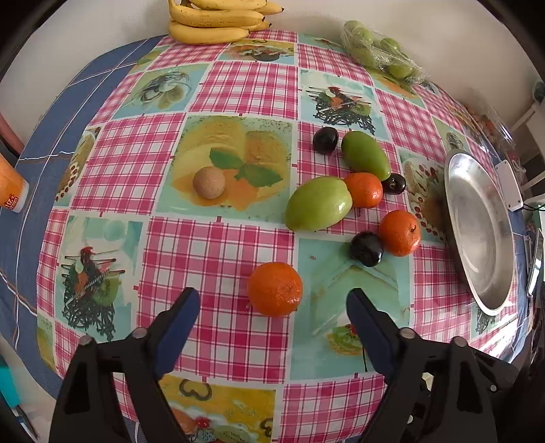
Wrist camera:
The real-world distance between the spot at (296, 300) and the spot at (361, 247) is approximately sixty-five millimetres.
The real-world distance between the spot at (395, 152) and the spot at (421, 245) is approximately one hundred fourteen millimetres.
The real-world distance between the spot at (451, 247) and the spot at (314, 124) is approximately two hundred nine millimetres.
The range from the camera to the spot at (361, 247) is one hundred forty-nine millimetres.
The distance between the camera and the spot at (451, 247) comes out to one hundred seventy-two millimetres.
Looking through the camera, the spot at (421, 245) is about one hundred seventy-five millimetres away.
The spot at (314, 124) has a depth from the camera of two hundred two millimetres.
